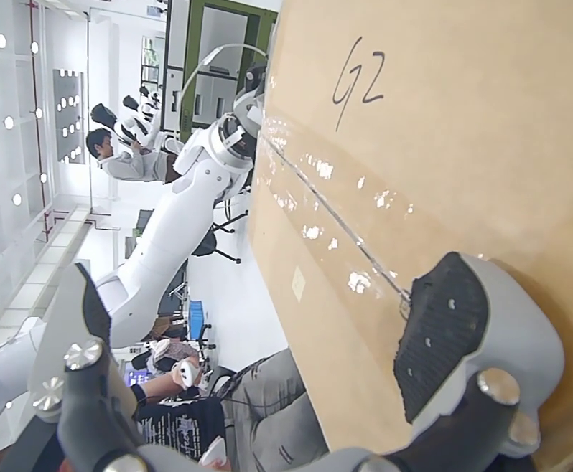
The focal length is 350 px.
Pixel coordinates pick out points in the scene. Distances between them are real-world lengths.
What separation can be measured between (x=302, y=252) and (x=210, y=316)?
14.704 feet

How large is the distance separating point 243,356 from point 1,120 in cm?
572.0

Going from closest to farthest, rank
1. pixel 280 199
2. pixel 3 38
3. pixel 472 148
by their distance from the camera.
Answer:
pixel 472 148, pixel 280 199, pixel 3 38

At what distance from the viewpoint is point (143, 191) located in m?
6.099

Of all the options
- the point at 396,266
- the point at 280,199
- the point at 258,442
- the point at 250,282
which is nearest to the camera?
the point at 396,266

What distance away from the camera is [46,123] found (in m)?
6.040

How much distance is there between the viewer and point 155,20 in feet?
19.445

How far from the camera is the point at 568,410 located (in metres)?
0.077

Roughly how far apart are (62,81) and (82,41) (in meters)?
0.800

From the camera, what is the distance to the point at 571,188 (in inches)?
3.13

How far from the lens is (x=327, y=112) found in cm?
19.8

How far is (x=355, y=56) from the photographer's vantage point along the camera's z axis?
16.9cm

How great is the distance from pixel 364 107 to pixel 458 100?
0.056 meters

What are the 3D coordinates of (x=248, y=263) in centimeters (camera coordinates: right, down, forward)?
(-38.2, 27.2, 321.5)

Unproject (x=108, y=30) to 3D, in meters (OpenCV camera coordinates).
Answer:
(-3.152, -3.616, 5.848)

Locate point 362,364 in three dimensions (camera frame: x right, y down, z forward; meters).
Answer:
(0.036, 0.062, 0.163)

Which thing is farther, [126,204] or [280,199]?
[126,204]

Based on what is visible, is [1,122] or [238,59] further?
[1,122]

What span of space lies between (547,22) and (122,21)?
748.3 centimetres

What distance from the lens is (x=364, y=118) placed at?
0.533 ft

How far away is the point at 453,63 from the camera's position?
11.4 centimetres

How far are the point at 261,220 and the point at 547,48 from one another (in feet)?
0.866

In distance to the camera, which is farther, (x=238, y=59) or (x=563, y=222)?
(x=238, y=59)
